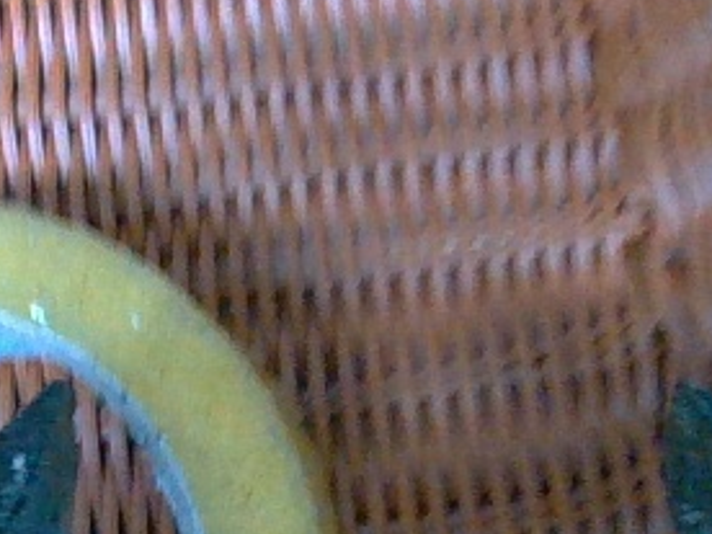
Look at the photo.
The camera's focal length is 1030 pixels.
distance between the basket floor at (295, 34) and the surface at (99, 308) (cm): 8
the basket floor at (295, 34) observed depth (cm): 19
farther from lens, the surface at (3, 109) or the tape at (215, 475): surface at (3, 109)
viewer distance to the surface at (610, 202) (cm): 19
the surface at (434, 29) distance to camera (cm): 19
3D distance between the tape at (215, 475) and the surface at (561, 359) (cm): 8
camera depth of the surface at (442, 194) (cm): 19
